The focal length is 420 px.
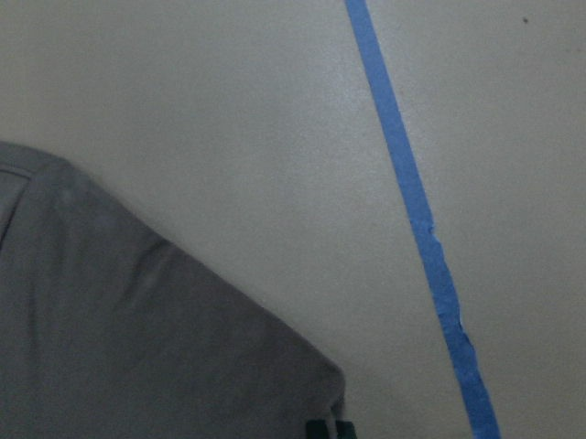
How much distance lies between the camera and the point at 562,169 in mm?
186

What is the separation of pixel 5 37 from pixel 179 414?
23.4 centimetres

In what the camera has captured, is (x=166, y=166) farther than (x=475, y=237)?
Yes

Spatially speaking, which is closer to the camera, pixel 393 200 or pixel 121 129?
pixel 393 200

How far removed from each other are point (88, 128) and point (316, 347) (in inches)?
6.35

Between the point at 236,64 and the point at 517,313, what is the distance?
177 millimetres

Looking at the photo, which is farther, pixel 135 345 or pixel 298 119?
pixel 298 119

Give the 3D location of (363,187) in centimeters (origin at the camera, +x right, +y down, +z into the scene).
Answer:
(3.2, -1.4, 19.5)

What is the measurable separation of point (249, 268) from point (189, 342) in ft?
0.135

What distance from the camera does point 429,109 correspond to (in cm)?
20.1

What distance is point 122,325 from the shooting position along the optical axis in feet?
0.628

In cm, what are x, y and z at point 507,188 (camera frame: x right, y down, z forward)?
(9.4, -1.3, 18.7)

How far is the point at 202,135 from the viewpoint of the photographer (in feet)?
0.698

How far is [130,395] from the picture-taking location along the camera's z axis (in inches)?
7.20

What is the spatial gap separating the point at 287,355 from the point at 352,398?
0.031 meters

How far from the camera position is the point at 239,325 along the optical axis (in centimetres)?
18.4

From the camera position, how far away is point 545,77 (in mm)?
199

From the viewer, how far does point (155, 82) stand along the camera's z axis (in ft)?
0.737

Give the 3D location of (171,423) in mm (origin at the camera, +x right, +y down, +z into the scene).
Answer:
(-51, 86, 177)

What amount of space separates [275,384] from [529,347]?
10.3 centimetres

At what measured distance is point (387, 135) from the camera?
20.0 cm
